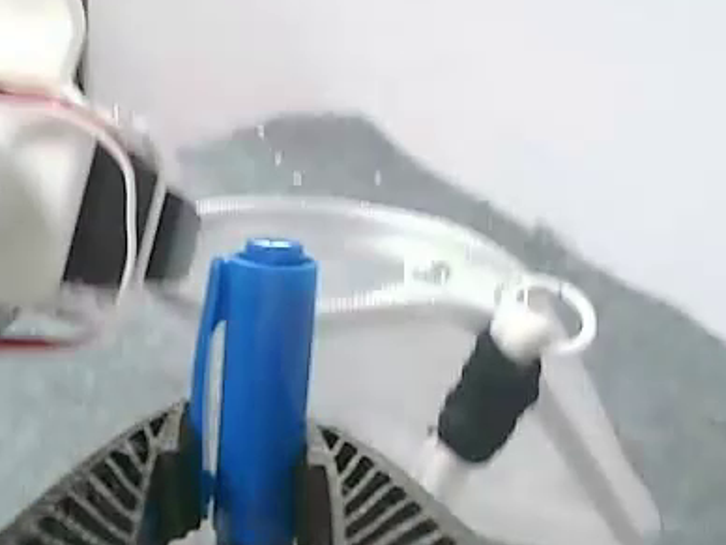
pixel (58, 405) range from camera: 0.440 metres
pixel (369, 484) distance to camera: 0.108 metres
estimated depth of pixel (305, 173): 0.664 metres
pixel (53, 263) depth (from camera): 0.195 metres
